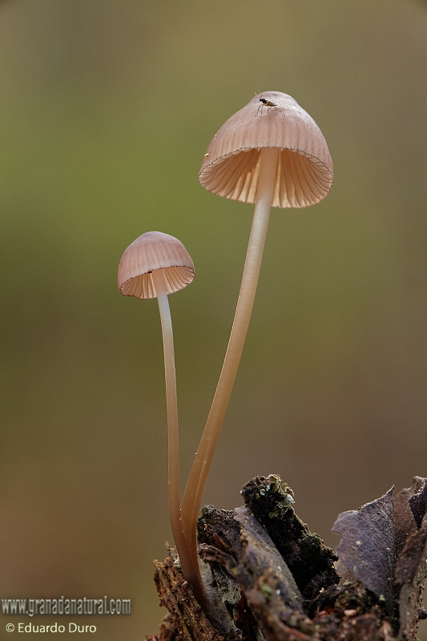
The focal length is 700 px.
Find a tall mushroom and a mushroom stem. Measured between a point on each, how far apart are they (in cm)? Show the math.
Tall mushroom: pixel (264, 181), depth ≈ 8.8 cm
Mushroom stem: pixel (232, 346), depth ≈ 8.5 cm
Offset in the image plane ≈ 2.1 cm
Depth offset = 8.8 - 8.5 = 0.3 cm
Distance = √(offset in the image plane² + depth offset²) = √(2.1² + 0.3²) = 2.1 cm
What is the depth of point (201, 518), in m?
0.082
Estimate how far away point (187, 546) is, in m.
0.082
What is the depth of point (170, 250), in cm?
8.6
